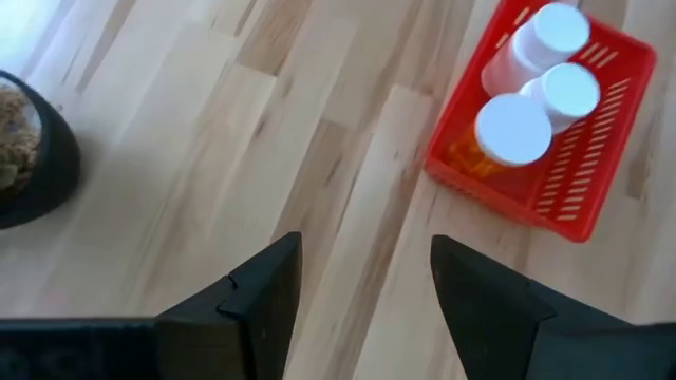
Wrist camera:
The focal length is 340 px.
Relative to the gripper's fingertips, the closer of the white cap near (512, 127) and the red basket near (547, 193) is the white cap.
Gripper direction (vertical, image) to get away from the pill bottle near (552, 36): down.
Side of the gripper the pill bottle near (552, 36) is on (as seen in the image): right
